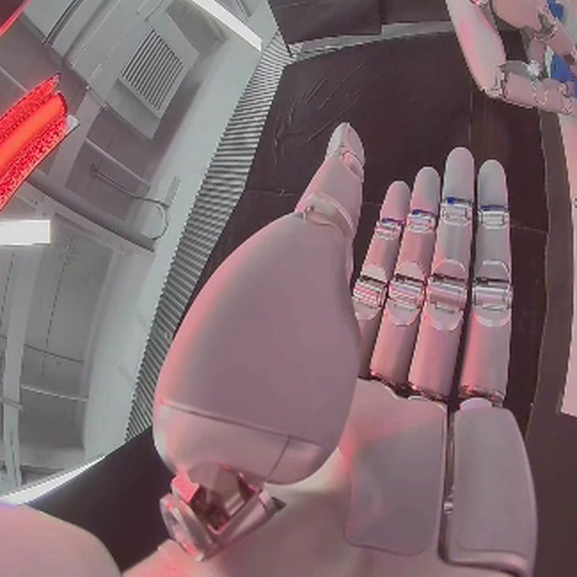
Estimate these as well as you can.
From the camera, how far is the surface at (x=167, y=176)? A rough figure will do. Roughly 1.9 m
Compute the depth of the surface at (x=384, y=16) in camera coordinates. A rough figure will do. Roughly 0.8 m
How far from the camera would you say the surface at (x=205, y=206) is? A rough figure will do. Roughly 1.5 m
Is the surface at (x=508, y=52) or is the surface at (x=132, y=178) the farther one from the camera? The surface at (x=132, y=178)
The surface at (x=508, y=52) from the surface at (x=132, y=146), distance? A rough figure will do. Roughly 2.8 m
